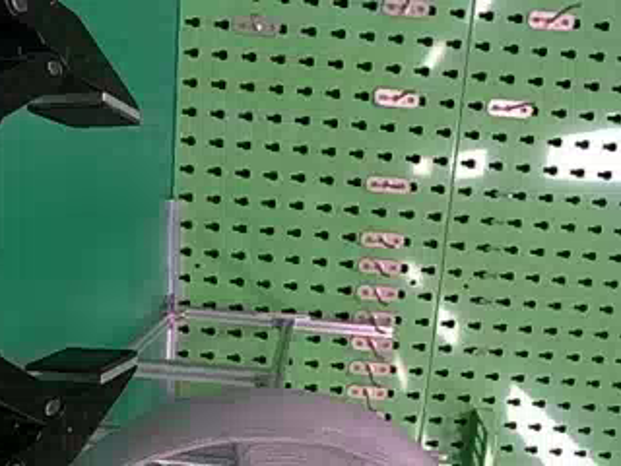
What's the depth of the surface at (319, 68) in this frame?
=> 72cm
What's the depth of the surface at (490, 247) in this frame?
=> 76cm
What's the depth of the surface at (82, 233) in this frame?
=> 48cm
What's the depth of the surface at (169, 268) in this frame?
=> 76cm
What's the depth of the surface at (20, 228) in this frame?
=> 38cm
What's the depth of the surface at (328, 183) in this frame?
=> 77cm
